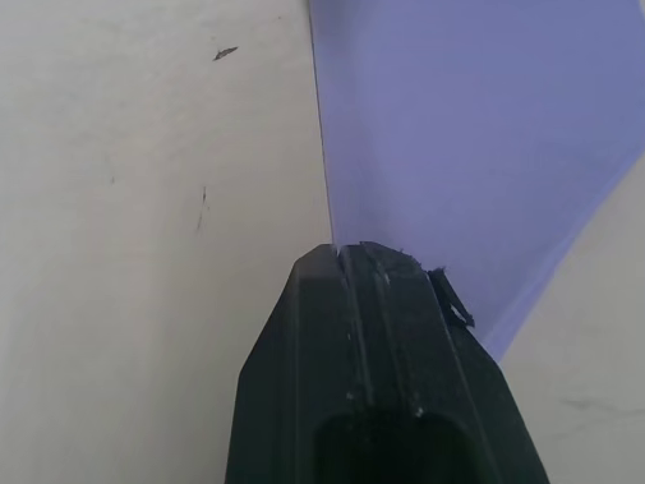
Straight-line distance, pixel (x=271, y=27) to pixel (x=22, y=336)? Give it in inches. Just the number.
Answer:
4.0
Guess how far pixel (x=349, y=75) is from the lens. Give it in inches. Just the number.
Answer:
4.7
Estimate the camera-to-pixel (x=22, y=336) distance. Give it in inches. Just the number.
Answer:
4.4
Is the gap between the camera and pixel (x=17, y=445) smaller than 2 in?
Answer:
no
